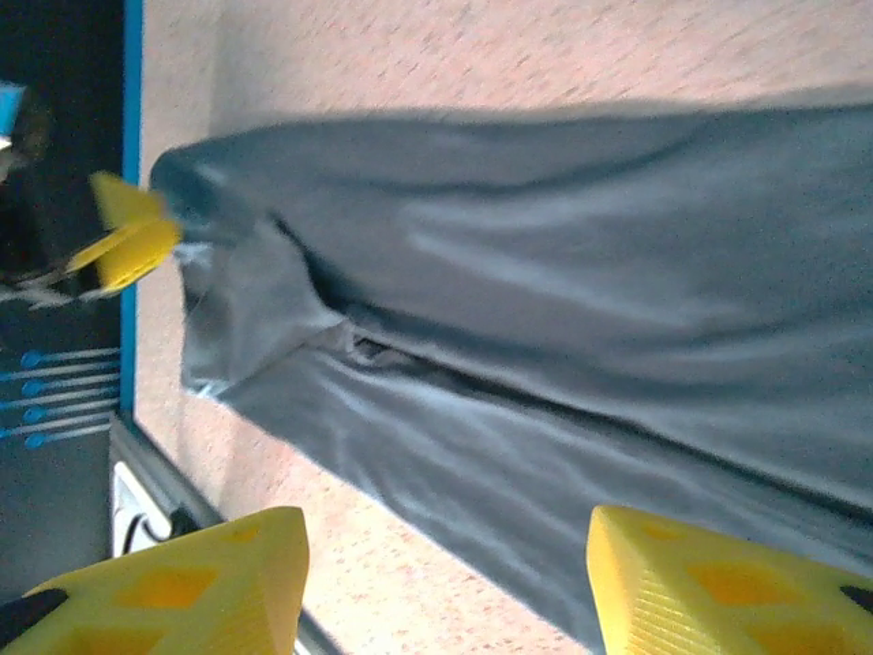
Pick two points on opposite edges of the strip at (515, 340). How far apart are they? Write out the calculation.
Actual size ≈ 24.7 cm
Edges: (510, 119), (522, 602)
Size in the image = sqrt((522 - 510)^2 + (602 - 119)^2) = 483 px
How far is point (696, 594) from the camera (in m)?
0.062
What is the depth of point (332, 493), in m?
0.389
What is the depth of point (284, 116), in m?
0.383
